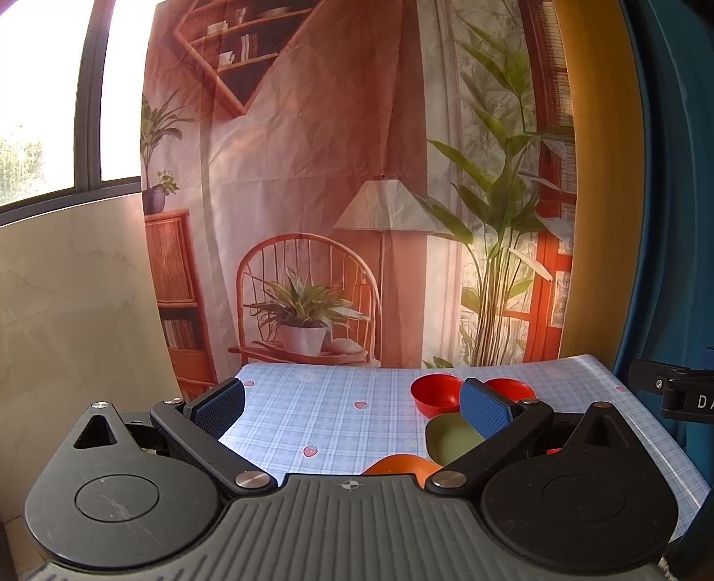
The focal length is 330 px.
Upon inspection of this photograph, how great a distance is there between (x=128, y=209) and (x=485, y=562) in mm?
1175

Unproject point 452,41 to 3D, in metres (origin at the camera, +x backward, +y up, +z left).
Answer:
(-0.558, 0.576, -0.227)

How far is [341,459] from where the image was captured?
1.589 feet

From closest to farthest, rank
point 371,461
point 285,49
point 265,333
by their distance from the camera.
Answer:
point 371,461
point 285,49
point 265,333

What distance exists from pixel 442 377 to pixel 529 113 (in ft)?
1.979

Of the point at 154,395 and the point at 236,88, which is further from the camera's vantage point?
the point at 154,395

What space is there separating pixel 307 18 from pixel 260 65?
16.6 cm

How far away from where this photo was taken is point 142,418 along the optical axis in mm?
88

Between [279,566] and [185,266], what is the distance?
0.950 metres

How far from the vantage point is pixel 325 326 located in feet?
2.759

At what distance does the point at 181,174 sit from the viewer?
771 mm

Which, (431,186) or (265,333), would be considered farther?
(265,333)

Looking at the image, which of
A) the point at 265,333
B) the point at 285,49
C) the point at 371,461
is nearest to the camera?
the point at 371,461

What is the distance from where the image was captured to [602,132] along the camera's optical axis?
21.96 inches

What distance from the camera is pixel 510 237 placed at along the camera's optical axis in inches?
27.02

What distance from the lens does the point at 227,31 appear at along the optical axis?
62.0 cm

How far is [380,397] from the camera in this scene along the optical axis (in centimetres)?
64.3

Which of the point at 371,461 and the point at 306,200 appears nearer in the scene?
the point at 371,461

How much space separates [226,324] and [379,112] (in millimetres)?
679

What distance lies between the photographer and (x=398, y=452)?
0.493m

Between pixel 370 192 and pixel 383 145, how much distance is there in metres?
0.109

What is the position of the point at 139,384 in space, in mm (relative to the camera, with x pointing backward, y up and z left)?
(-998, -300, 749)

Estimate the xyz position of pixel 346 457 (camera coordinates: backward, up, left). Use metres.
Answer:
(-0.489, -0.247, 0.006)
